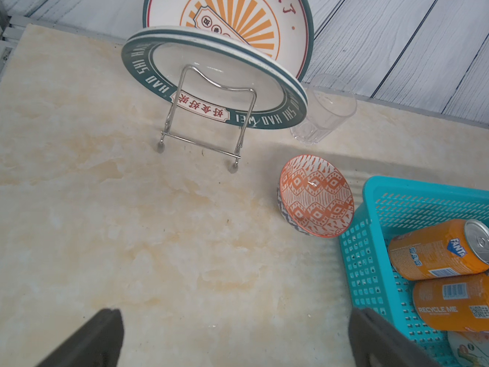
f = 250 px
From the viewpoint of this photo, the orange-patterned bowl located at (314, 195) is 38.6 cm away.
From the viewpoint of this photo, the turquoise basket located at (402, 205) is 35.6 cm away.
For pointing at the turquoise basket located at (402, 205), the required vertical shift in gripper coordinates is down.
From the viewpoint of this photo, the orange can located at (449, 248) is 30.8 cm away.
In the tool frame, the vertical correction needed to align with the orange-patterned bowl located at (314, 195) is 11.4 cm down.
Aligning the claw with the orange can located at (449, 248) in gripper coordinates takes 27.7 cm right and 12.9 cm down.
